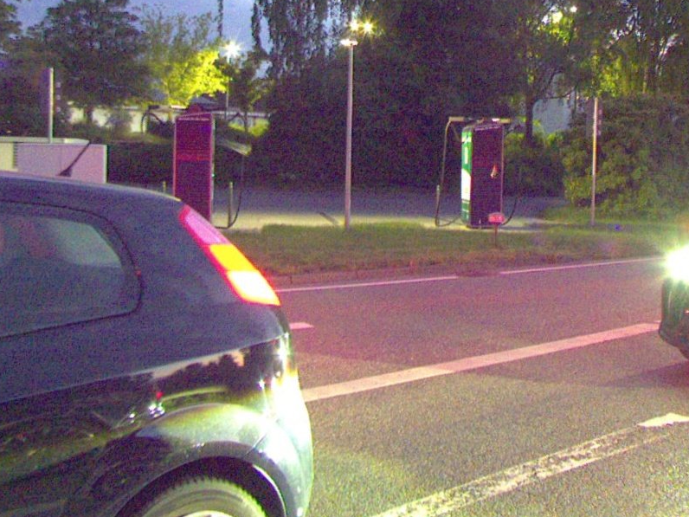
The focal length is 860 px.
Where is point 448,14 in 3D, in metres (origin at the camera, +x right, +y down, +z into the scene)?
(4.52, -10.12, 36.17)

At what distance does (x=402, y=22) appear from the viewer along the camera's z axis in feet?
120

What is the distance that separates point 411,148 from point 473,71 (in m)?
6.85

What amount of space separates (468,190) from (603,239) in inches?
125

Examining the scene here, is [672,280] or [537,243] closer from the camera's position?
[672,280]

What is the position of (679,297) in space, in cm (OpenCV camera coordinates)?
(251, 28, 641)

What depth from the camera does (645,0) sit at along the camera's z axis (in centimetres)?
5313

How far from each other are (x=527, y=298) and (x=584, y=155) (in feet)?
46.5

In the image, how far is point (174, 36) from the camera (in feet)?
233

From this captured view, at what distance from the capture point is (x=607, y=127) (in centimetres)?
2286

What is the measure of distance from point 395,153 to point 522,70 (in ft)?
21.7

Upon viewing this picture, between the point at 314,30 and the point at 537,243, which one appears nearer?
the point at 537,243

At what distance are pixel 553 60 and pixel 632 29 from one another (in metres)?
25.0

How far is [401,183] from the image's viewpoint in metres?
35.9

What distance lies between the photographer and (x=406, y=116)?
117ft

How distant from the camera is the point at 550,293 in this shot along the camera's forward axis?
10.5 meters

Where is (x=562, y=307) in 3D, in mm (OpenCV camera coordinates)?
(2387, 517, 9437)

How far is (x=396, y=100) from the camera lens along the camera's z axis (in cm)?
3549

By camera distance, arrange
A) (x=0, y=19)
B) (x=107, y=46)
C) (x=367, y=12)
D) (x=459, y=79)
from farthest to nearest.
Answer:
(x=107, y=46)
(x=459, y=79)
(x=367, y=12)
(x=0, y=19)

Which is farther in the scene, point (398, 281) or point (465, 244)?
point (465, 244)

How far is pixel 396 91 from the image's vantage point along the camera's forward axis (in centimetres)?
3569

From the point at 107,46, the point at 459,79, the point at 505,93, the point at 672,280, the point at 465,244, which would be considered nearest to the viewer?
the point at 672,280

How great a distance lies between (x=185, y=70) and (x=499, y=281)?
63.2 m
